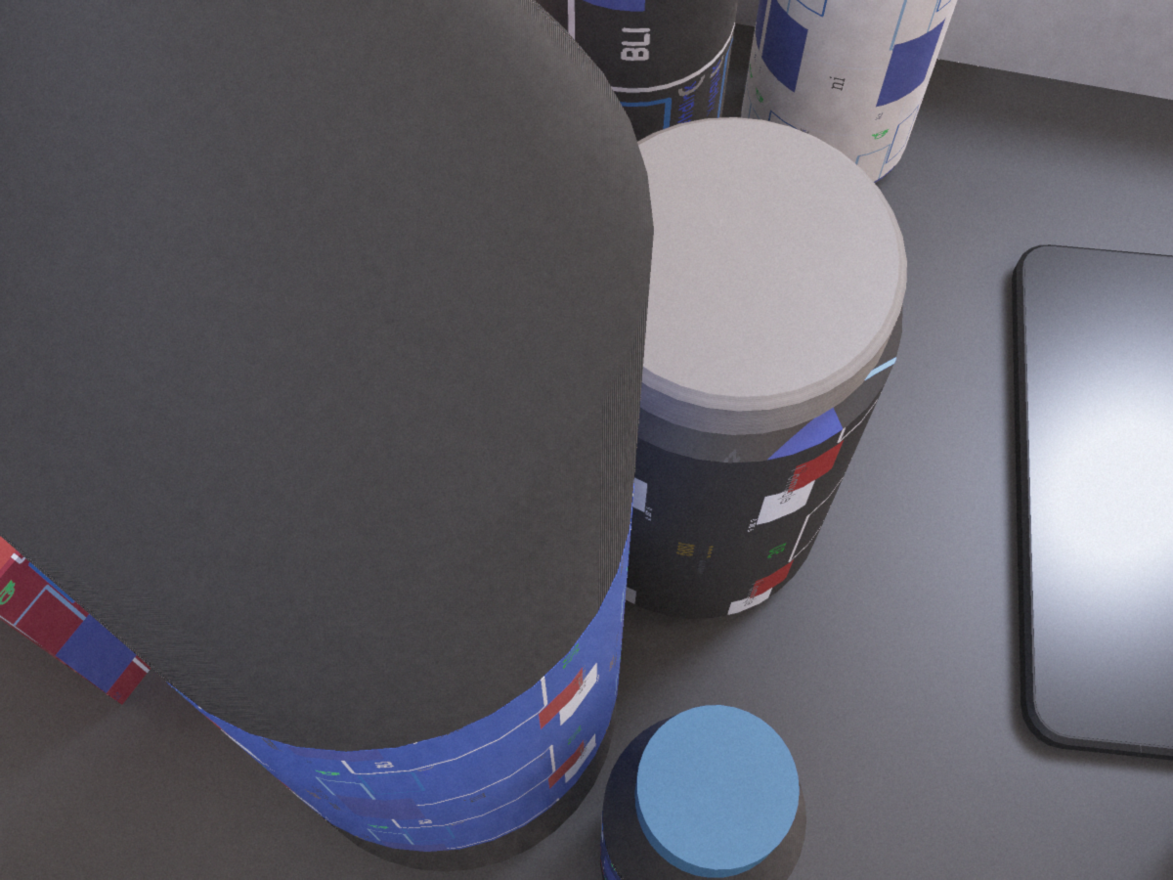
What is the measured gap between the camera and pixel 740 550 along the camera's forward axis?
32.3 centimetres

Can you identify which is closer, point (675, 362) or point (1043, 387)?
point (675, 362)

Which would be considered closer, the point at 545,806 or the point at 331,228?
the point at 331,228

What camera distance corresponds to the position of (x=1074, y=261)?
1.361 feet

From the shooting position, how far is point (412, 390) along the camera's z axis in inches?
5.12

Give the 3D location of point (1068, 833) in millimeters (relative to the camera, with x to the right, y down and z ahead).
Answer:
(124, 101, 356)

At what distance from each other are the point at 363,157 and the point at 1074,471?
314mm

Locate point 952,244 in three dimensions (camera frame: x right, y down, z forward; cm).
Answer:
(11.3, -6.0, 42.7)

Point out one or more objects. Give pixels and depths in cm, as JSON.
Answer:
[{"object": "jar", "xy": [754, 356], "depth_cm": 26.1}]

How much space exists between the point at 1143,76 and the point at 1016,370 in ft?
0.379

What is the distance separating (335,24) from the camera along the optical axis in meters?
0.110

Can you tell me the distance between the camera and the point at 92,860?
353mm

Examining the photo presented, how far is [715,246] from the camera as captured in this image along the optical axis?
0.270m

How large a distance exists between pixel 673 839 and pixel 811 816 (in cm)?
11.6

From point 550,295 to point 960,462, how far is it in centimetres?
28.3

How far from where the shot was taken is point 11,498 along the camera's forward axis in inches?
5.42

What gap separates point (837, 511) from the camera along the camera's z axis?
15.41 inches

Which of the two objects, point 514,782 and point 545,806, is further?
point 545,806
